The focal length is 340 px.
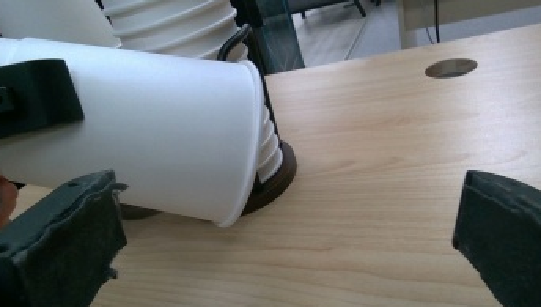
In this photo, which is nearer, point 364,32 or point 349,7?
point 364,32

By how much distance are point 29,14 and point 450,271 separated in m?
0.318

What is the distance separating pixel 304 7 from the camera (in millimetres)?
3242

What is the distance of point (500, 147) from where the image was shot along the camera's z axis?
25.4cm

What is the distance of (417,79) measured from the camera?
38.2 cm

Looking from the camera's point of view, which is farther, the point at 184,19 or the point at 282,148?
the point at 282,148

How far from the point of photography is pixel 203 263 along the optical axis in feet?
0.797

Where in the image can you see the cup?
(145,131)

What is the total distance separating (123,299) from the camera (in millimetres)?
236

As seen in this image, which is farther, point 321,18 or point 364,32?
point 321,18

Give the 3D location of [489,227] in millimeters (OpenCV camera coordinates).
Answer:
(50, 17, 79)

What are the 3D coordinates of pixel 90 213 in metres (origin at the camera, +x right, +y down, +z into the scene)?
(-0.039, 0.013, 0.072)

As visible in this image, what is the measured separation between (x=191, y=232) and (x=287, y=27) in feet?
6.304

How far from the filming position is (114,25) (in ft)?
0.721

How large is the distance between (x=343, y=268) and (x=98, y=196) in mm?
165

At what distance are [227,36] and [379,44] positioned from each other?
8.005 ft

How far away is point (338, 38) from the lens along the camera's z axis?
9.364 ft

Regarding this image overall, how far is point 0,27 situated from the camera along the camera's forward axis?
0.245 m
